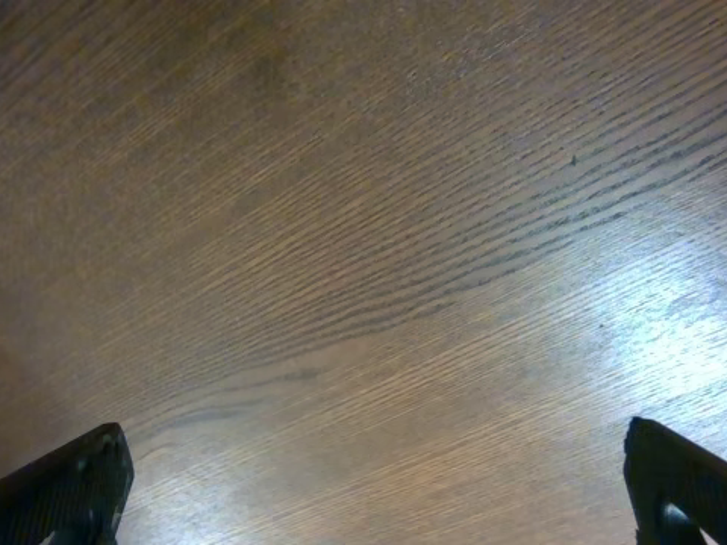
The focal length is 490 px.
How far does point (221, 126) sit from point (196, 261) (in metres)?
0.064

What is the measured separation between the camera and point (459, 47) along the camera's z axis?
0.617ft

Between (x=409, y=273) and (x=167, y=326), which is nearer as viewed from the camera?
(x=409, y=273)

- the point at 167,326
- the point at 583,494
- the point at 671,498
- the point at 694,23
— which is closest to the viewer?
the point at 671,498

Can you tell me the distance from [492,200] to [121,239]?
17.0 centimetres

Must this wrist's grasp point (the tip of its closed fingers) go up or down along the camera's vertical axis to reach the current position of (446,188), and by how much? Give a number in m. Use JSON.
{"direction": "up", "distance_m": 0.070}

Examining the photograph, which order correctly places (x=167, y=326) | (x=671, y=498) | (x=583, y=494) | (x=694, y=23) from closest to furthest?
(x=671, y=498) → (x=694, y=23) → (x=167, y=326) → (x=583, y=494)

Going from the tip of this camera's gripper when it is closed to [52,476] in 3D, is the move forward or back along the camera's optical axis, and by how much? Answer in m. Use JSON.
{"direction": "back", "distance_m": 0.021}

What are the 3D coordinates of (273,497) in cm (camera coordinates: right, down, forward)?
(-5.2, 13.0, 28.5)

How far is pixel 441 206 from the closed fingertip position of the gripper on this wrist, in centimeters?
13.7

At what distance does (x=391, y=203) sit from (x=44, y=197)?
0.522ft

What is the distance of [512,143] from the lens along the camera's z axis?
0.200 m

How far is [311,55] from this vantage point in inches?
7.61

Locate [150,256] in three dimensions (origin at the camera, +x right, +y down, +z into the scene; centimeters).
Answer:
(-10.0, -0.8, 23.1)

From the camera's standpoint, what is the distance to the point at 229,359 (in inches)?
9.85

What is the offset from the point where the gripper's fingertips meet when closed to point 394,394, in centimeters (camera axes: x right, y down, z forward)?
(1.6, 2.8, 15.6)

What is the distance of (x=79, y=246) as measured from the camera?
0.232 metres

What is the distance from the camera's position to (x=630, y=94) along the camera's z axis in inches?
7.46

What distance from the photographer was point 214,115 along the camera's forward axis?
205 millimetres

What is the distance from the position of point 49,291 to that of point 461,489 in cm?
24.0

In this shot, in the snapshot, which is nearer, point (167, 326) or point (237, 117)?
point (237, 117)

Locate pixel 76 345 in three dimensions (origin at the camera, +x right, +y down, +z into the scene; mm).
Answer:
(-149, 38, 255)

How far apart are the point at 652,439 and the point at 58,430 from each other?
11.85 inches

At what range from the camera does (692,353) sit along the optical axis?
0.754 ft

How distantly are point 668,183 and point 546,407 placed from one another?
4.72 inches

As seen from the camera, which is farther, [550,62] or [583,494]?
[583,494]

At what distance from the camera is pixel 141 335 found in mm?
249
